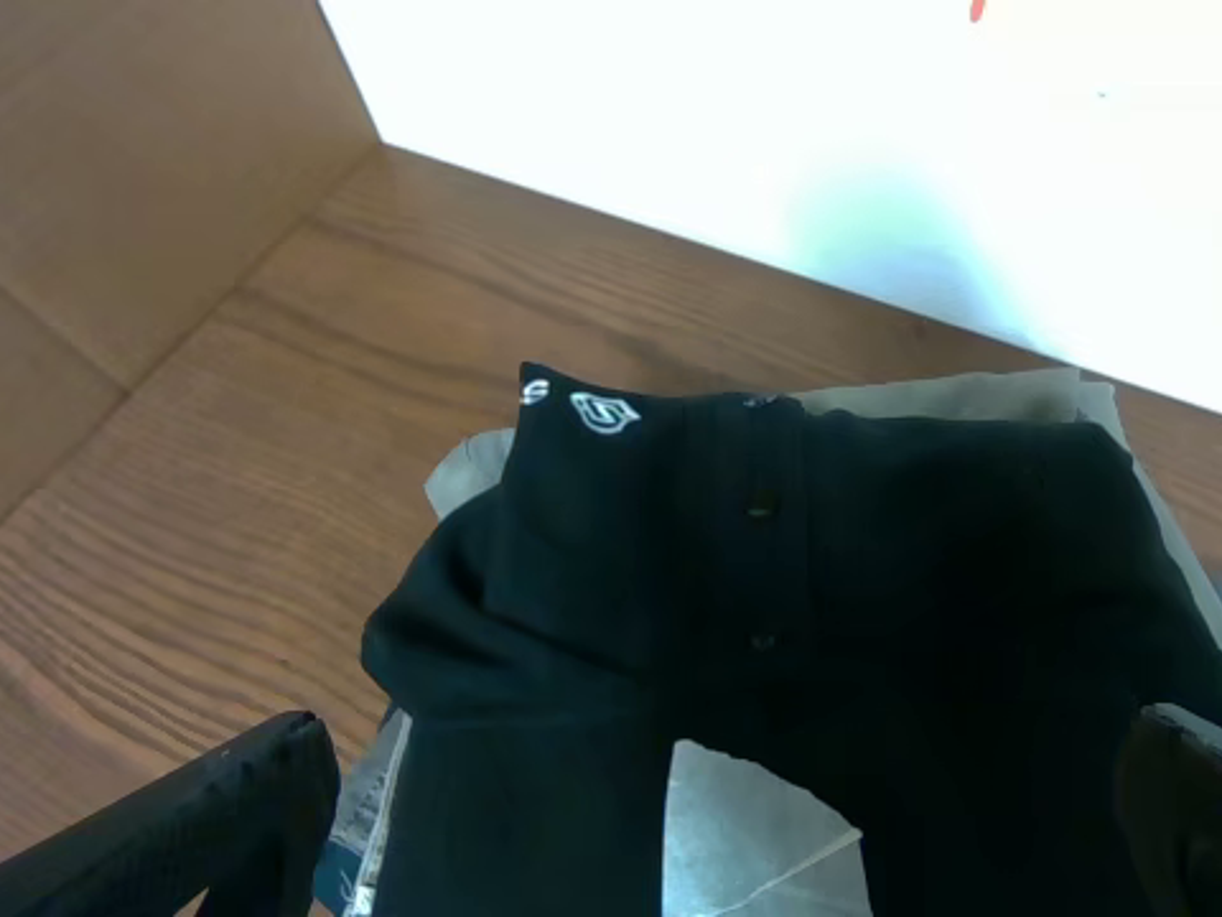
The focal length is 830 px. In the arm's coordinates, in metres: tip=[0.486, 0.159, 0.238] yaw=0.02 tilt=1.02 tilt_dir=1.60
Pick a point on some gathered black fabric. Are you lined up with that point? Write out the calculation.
Gathered black fabric: at (861, 599)
Spot straight below the gripper: (725, 866)
Gap right in the picture: about 0.036 m
Gap up in the picture: about 0.067 m
Picture right, in the arm's axes = (cos(yaw), sin(yaw)) = (cos(0.02), sin(0.02)) = (1.000, 0.020)
Picture up, in the arm's axes = (-sin(yaw), cos(yaw)) = (-0.020, 1.000)
Move = gap right * picture right + gap up * picture up = 0.036 * (1.000, 0.020) + 0.067 * (-0.020, 1.000) = (0.035, 0.068) m
New position = tip + move = (0.486, 0.159) + (0.035, 0.068) = (0.521, 0.227) m
Length of the move = sqrt(0.035^2 + 0.068^2) = 0.076 m
Lined up (within 0.02 m)? 0.076 >= 0.02, so no
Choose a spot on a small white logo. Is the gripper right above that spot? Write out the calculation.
Small white logo: at (607, 411)
Spot straight below the gripper: (725, 866)
Gap right in the picture: about -0.040 m
Gap up in the picture: about 0.132 m
Picture right, in the arm's axes = (cos(yaw), sin(yaw)) = (cos(0.02), sin(0.02)) = (1.000, 0.020)
Picture up, in the arm's axes = (-sin(yaw), cos(yaw)) = (-0.020, 1.000)
Move = gap right * picture right + gap up * picture up = -0.040 * (1.000, 0.020) + 0.132 * (-0.020, 1.000) = (-0.043, 0.131) m
New position = tip + move = (0.486, 0.159) + (-0.043, 0.131) = (0.443, 0.290) m
Length of the move = sqrt((-0.043)^2 + 0.131^2) = 0.138 m
Lined up (within 0.02 m)? 0.138 >= 0.02, so no
